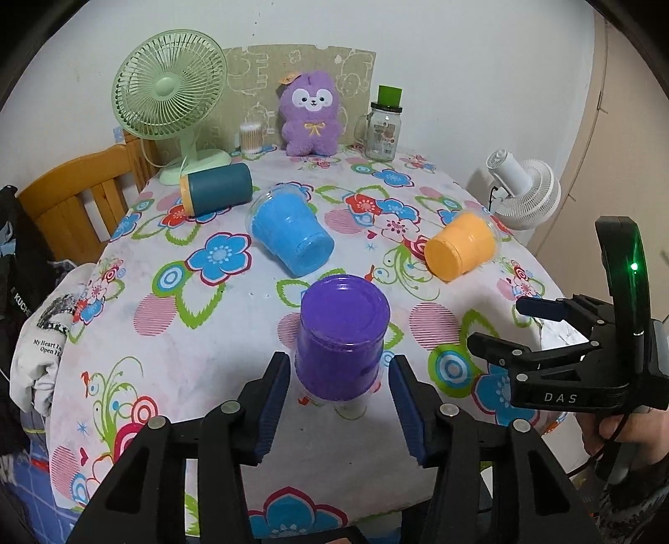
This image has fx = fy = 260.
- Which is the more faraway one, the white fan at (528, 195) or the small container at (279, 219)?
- The white fan is more distant.
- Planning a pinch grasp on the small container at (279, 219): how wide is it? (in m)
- Looks like 0.06 m.
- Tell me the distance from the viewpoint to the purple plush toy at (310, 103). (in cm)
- Somewhere near 45 cm.
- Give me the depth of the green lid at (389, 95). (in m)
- It's roughly 0.43 m from the lens.
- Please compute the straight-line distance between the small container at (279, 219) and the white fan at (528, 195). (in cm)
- 80 cm
